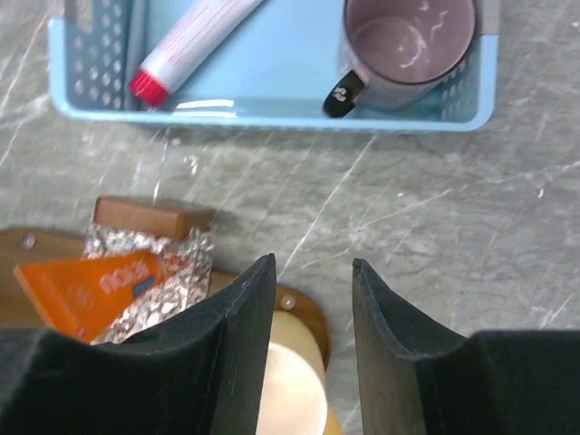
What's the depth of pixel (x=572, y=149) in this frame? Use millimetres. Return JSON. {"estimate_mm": 332}
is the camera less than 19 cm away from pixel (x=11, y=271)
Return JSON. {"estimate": false}
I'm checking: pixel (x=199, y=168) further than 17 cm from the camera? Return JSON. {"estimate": true}
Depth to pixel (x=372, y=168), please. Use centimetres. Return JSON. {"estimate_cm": 34}
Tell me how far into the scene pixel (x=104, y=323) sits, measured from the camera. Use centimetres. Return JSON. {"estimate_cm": 21}
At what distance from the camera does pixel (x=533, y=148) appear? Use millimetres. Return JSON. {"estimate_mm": 334}
